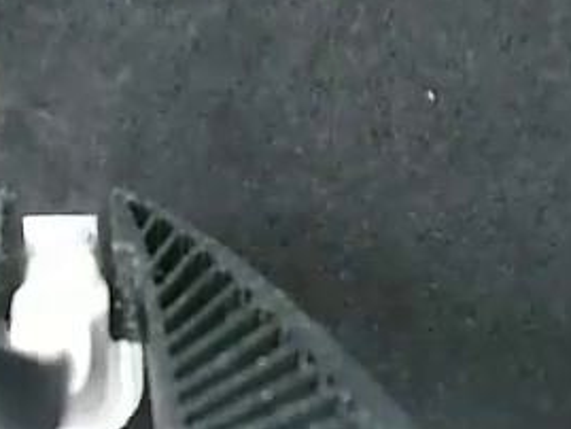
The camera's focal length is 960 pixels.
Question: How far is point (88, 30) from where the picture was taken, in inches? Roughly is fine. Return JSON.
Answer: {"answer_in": 6}

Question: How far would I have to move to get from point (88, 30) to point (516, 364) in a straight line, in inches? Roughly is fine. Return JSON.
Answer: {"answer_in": 3}

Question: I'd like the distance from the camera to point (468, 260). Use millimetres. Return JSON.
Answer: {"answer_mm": 151}

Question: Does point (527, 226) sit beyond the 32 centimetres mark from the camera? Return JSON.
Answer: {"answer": false}

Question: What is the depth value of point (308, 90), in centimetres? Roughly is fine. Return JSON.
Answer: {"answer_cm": 15}

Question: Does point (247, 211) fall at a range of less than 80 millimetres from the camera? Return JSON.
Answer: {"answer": false}

